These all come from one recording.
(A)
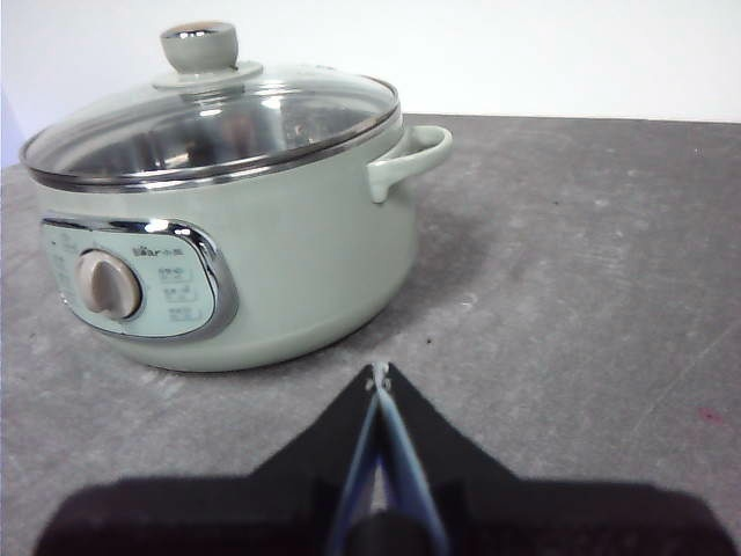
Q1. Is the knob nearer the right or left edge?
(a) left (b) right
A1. (a)

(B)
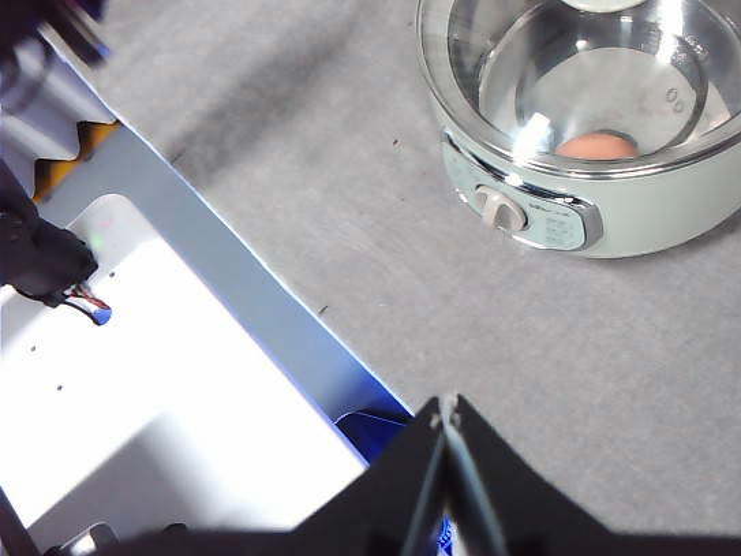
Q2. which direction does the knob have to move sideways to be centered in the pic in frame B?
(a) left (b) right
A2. (a)

